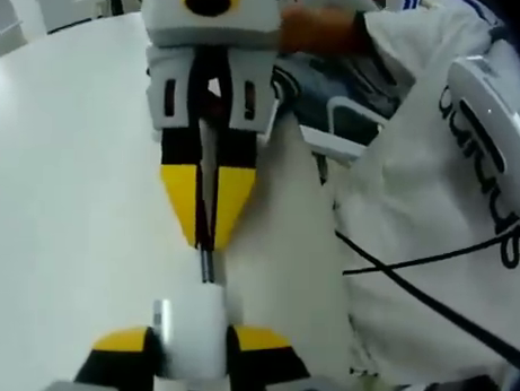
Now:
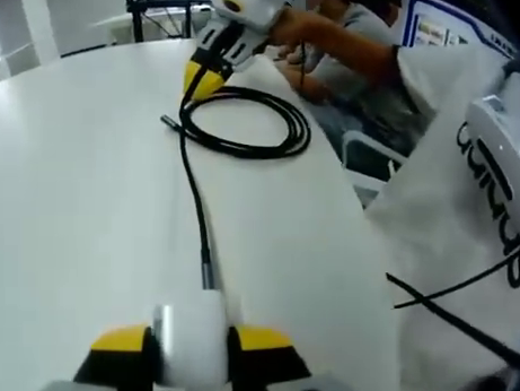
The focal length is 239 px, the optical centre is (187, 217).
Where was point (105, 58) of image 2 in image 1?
[89, 33]
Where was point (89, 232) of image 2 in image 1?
[55, 199]
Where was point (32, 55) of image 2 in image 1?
[18, 35]
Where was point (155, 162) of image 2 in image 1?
[115, 132]
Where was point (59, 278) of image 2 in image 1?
[30, 241]
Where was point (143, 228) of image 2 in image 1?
[99, 193]
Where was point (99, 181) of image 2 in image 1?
[66, 153]
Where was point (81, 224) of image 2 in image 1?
[49, 193]
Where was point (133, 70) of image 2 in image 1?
[109, 45]
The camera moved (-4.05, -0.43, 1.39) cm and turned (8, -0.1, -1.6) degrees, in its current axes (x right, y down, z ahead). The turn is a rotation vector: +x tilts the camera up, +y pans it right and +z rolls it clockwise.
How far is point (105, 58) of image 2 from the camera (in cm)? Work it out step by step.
Same point in image 1: (89, 33)
Lens distortion: too large to triangulate
Depth ~ 49.7 cm
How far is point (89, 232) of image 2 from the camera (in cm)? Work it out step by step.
Same point in image 1: (55, 199)
Lens distortion: too large to triangulate
Depth ~ 17.7 cm
